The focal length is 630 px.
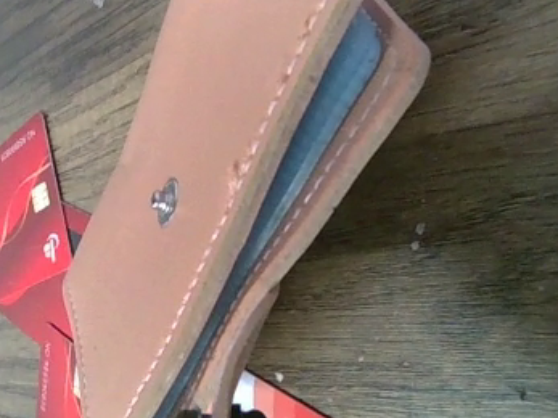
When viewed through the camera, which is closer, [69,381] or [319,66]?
[319,66]

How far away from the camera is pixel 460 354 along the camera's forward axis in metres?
0.115

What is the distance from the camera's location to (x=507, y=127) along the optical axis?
0.354 ft

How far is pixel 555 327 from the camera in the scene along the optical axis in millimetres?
104

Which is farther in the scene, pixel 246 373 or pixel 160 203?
pixel 246 373

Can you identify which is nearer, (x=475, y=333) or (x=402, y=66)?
(x=402, y=66)

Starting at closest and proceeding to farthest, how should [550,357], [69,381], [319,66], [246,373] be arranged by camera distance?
[319,66], [550,357], [246,373], [69,381]

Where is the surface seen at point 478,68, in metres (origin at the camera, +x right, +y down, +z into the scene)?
(0.033, -0.024, 0.111)

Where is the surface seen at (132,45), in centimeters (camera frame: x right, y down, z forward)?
(-4.0, -4.5, 17.1)

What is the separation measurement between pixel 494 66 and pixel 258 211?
0.050 m

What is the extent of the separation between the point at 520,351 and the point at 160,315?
60 millimetres

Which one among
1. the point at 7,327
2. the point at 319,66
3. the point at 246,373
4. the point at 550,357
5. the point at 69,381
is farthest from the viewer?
the point at 7,327

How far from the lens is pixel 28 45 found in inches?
8.22

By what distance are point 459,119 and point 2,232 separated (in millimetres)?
177

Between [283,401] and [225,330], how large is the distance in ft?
0.168

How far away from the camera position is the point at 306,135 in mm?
84

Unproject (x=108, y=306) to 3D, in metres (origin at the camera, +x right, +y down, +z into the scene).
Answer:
(-0.034, 0.020, 0.123)

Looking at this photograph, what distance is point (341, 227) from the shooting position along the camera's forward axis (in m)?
0.130

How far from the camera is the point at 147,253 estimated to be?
11.2 centimetres

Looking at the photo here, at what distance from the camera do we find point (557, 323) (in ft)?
0.342

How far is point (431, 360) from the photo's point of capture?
11.8cm

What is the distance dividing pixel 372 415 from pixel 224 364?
0.046m
